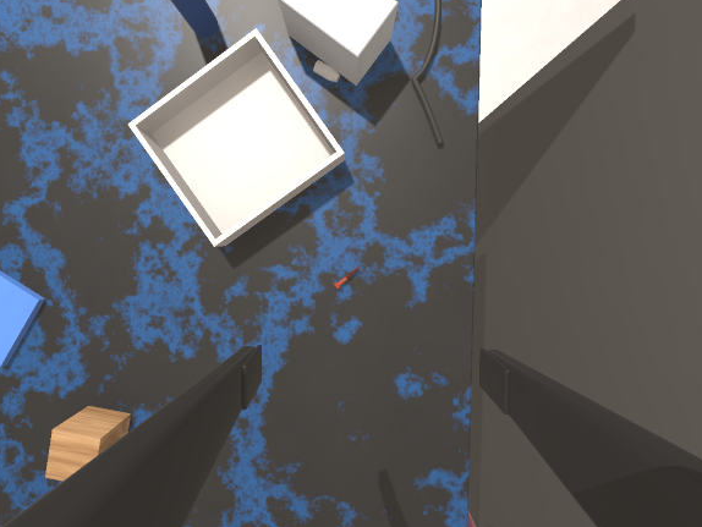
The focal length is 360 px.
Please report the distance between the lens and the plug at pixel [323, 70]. 32 centimetres
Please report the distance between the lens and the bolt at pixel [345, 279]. 34 centimetres
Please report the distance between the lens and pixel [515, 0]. 117 centimetres
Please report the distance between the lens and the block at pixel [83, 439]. 31 centimetres
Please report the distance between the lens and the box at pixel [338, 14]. 27 centimetres
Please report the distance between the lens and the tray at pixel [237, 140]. 33 centimetres
